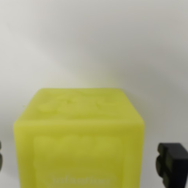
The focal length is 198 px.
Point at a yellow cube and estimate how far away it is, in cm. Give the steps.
Position in the image: (78, 139)
Endpoints: (14, 138), (143, 138)
Span in pixels = 143 - 14 = 129 px
Actual span ≈ 5.7 cm
Depth = focal length · actual span / span in pixels = 198 · 5.7 / 129 = 8.7 cm
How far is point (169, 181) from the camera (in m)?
0.092
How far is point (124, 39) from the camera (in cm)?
12.6
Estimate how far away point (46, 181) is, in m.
0.094
